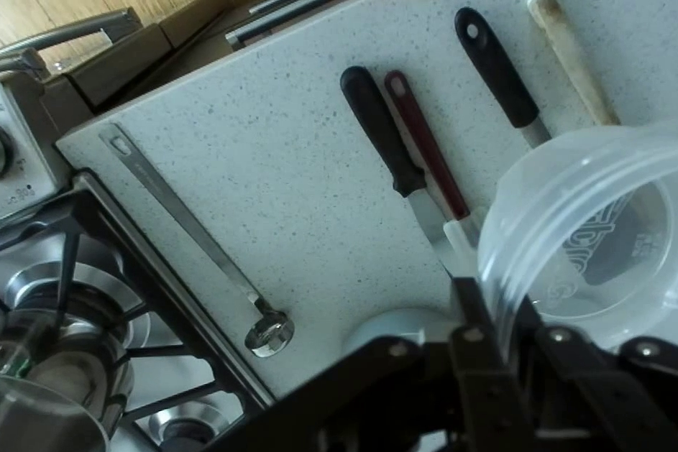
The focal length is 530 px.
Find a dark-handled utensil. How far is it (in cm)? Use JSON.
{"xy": [395, 80], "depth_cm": 46.9}
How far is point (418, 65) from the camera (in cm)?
46.8
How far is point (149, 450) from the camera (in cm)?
71.1
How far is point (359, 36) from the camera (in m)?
0.451
